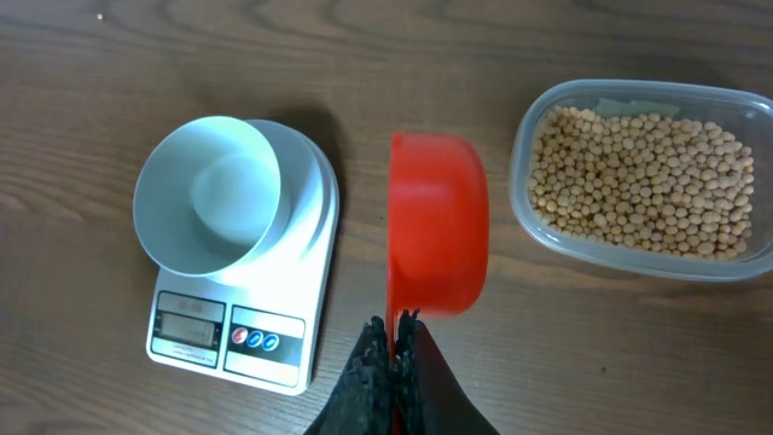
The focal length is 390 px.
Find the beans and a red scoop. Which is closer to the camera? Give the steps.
Beans: pixel (640, 183), depth ≈ 25.5 cm
Red scoop: pixel (436, 224), depth ≈ 10.1 cm
Comparison: 10.1 < 25.5
Closer: red scoop
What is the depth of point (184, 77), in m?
0.413
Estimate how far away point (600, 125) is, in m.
0.270
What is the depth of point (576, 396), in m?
0.285
